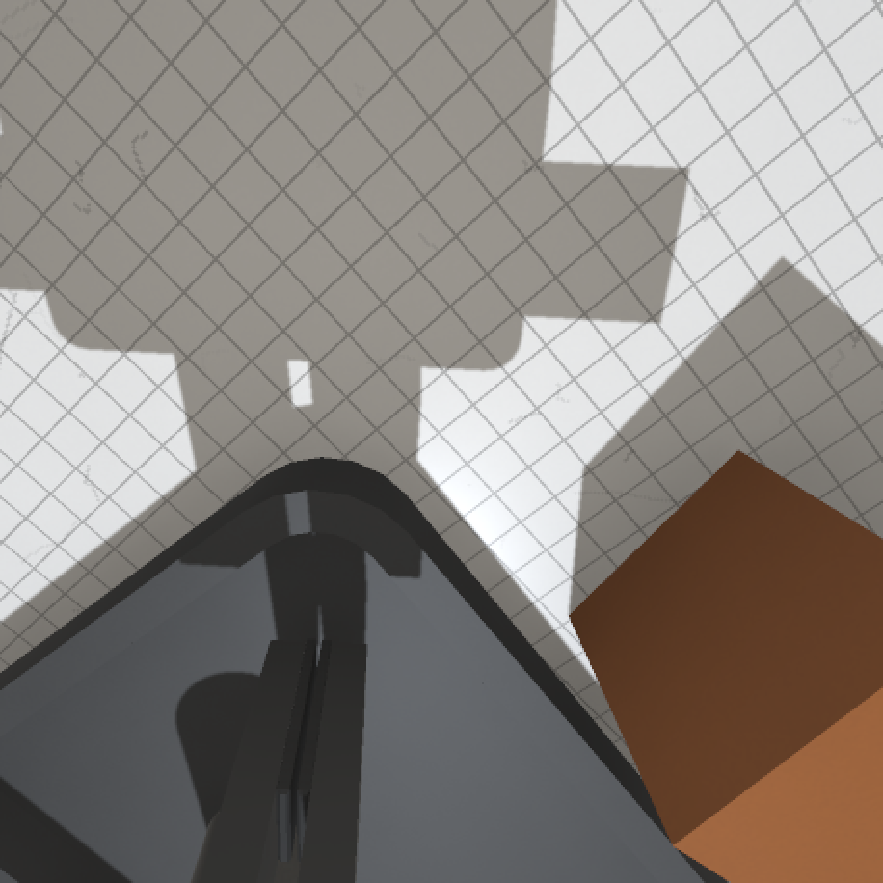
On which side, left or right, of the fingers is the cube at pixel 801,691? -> right
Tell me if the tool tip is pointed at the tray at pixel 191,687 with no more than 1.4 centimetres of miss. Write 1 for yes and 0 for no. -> 0
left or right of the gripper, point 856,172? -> right
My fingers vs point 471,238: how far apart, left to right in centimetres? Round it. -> right by 3 centimetres
